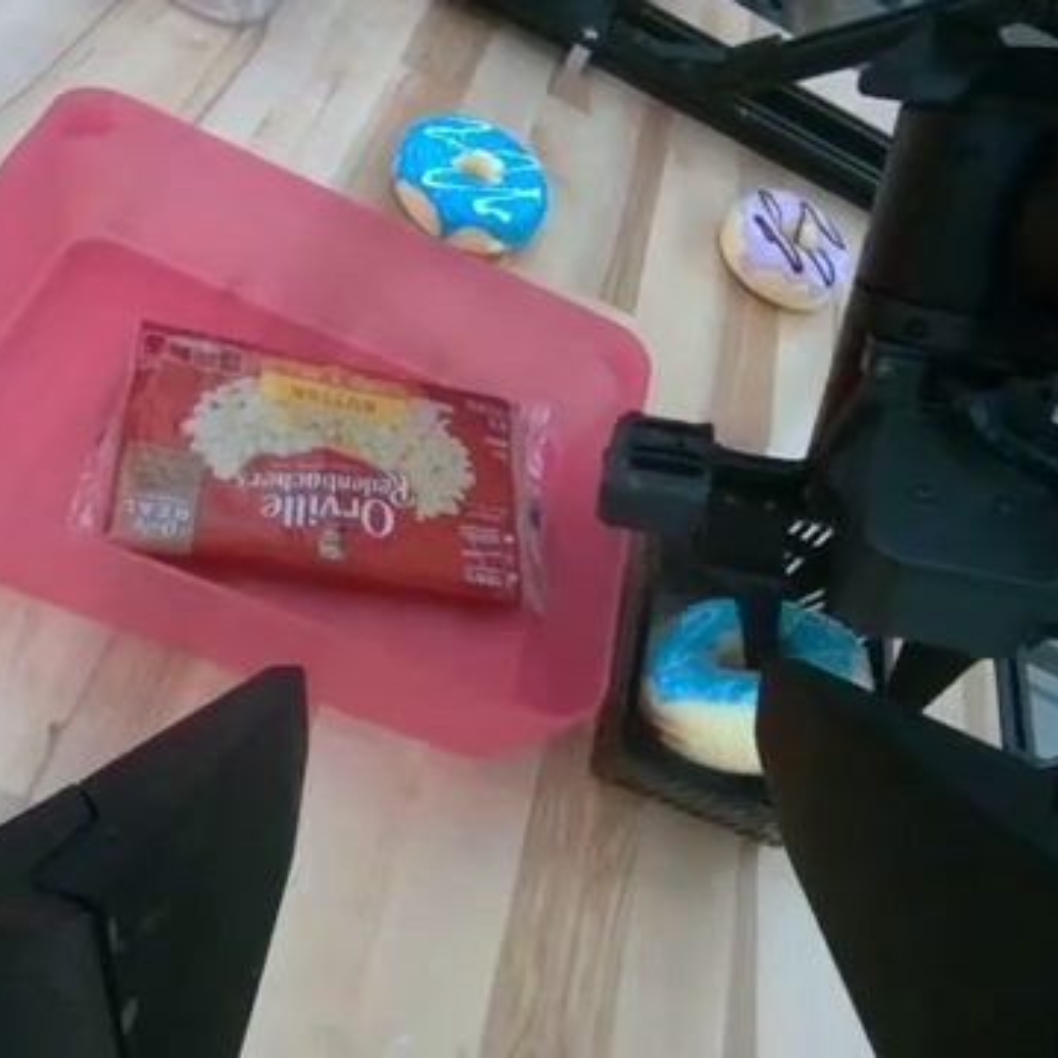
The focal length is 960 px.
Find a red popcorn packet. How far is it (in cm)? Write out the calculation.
Pixel: (292, 465)
Edges: (108, 432), (537, 503)
Apparent span = √((537 − 108)² + (503 − 432)²) = 435 px
True span ≈ 17.5 cm
Depth = focal length × true span ÷ apparent span = 960 × 17.5 ÷ 435 = 38.6 cm
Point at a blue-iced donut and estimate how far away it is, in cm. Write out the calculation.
Pixel: (468, 174)
Edges: (397, 147), (541, 220)
Apparent span = √((541 − 397)² + (220 − 147)²) = 161 px
True span ≈ 8.1 cm
Depth = focal length × true span ÷ apparent span = 960 × 8.1 ÷ 161 = 48.3 cm
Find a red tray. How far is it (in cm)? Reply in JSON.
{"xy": [136, 221], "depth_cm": 40.7}
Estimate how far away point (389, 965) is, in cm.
31.0
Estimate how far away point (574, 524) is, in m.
0.40
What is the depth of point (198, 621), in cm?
30.7
